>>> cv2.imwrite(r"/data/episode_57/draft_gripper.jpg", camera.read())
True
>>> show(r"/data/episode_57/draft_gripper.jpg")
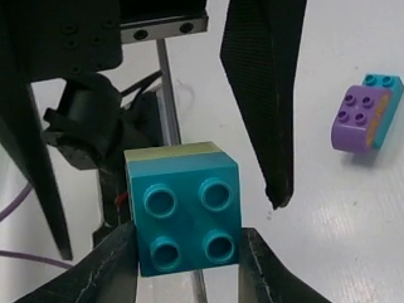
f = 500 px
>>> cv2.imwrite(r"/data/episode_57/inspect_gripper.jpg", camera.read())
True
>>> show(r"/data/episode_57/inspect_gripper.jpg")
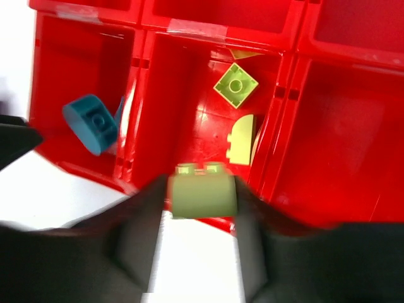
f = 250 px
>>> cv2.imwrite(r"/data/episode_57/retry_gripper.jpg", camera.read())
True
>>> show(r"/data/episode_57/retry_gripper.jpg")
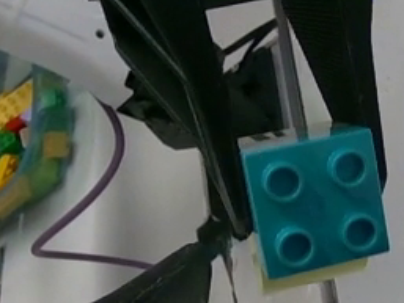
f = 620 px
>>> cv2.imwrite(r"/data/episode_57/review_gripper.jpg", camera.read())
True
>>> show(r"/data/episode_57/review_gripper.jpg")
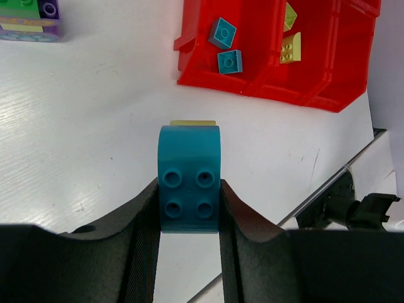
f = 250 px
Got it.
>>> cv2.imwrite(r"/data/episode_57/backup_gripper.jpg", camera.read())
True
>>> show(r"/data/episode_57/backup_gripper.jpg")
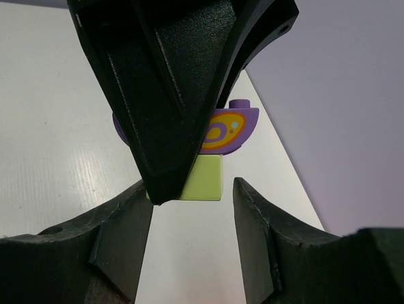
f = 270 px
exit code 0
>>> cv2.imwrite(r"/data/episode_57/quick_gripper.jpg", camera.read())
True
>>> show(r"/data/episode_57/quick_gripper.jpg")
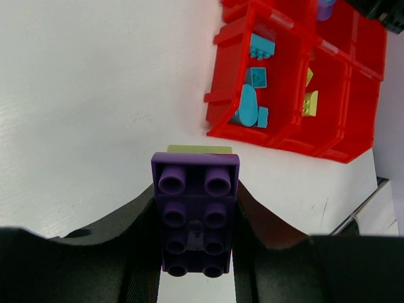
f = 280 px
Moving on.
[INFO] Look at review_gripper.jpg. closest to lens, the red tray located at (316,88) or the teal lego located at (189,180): teal lego
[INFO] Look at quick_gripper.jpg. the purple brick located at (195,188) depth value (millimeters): 107
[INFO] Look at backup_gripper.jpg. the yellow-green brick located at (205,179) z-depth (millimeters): 110
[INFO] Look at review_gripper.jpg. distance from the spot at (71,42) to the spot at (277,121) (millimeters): 353
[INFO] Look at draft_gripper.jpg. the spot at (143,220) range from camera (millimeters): 142
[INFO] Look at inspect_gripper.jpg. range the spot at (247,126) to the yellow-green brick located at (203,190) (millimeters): 112
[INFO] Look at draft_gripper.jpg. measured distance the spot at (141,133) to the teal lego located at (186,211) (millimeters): 451
